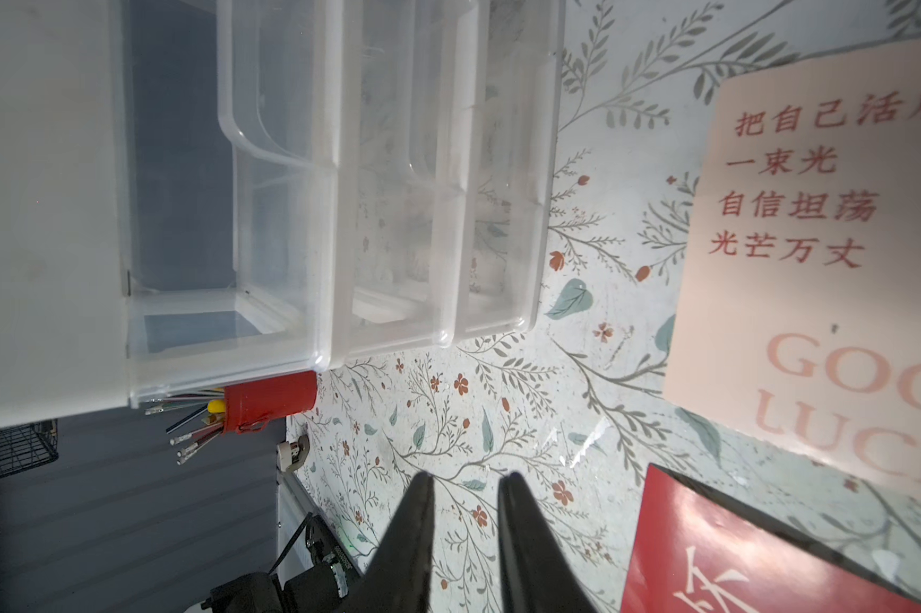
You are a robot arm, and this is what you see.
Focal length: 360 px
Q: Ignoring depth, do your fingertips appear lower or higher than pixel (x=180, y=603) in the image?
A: higher
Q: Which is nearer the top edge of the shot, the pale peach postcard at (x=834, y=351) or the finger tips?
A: the pale peach postcard at (x=834, y=351)
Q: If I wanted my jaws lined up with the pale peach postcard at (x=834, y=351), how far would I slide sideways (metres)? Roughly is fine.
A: right 0.14 metres
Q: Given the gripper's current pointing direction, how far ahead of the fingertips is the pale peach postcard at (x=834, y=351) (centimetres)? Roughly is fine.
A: 5 centimetres
